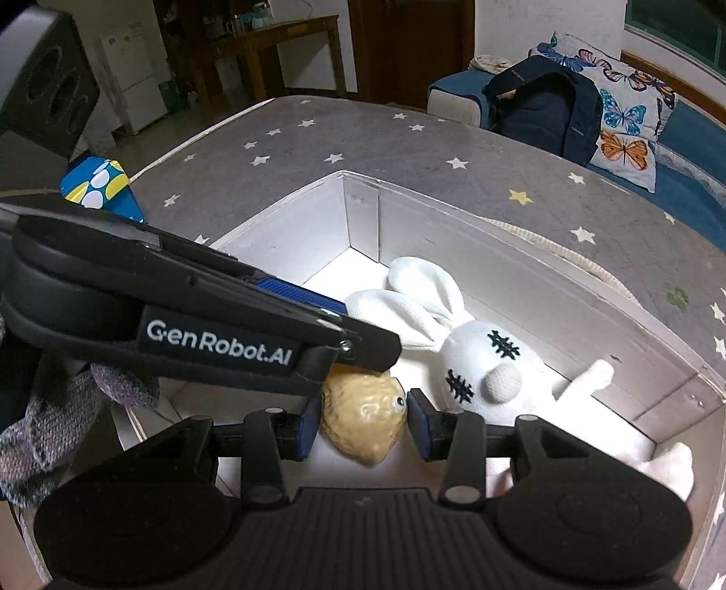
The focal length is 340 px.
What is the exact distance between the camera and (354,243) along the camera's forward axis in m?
0.254

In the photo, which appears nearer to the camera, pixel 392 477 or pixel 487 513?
pixel 487 513

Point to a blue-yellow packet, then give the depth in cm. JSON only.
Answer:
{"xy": [100, 186], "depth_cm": 25.3}

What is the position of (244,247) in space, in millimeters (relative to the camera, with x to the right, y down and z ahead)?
(-70, -40, 189)

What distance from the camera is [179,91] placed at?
9.952ft

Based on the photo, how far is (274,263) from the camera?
8.38 inches

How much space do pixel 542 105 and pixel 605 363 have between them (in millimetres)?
1081

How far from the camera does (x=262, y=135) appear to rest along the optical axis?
444mm

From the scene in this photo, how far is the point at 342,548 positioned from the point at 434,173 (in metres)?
0.350

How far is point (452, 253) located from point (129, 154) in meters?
3.686

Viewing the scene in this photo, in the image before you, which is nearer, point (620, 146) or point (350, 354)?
point (350, 354)

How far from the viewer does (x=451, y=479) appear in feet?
0.205

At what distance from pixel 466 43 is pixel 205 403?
2.064 m

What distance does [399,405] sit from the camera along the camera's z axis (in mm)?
135

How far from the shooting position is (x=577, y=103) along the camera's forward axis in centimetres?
73.2

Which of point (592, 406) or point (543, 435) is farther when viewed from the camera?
point (592, 406)

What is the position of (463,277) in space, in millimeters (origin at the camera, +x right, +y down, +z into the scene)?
(60, -22, 195)

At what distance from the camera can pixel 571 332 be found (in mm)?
158
